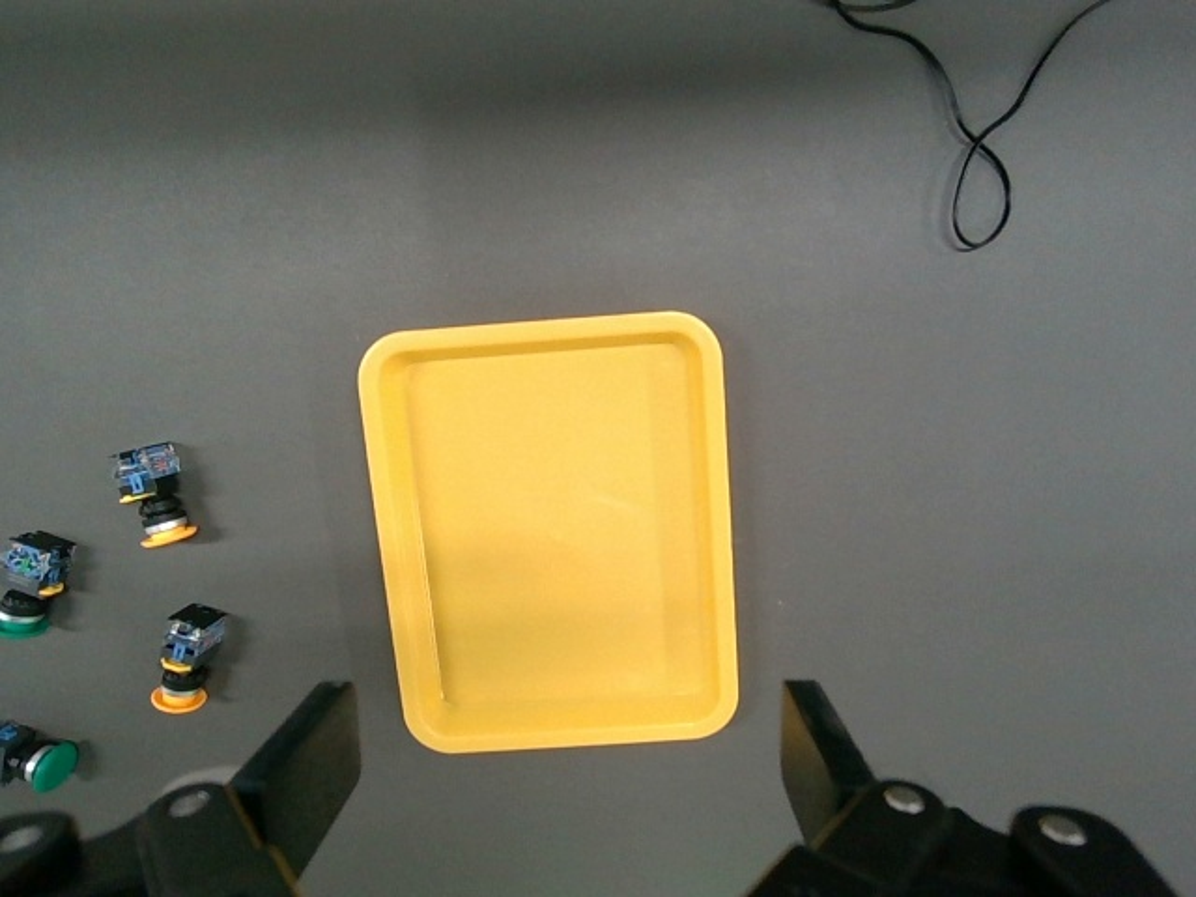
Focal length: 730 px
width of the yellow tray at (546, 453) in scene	26.2 cm.
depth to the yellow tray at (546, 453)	56.2 cm.
